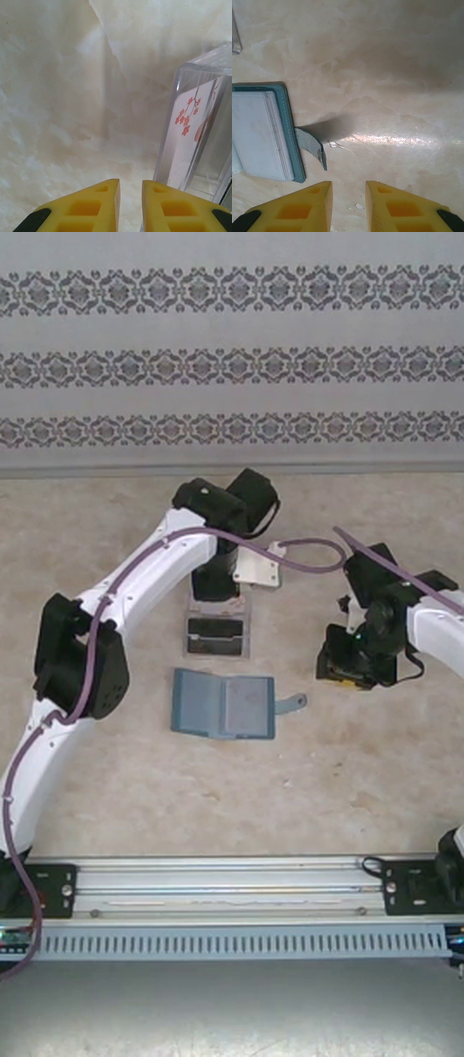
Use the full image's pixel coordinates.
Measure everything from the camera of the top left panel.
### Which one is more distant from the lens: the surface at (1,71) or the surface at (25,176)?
The surface at (25,176).

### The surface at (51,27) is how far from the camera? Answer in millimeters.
About 140 millimeters.

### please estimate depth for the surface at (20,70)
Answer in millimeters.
About 167 millimeters.

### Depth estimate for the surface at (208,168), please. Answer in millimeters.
About 148 millimeters.

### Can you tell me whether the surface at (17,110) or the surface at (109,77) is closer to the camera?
The surface at (109,77).

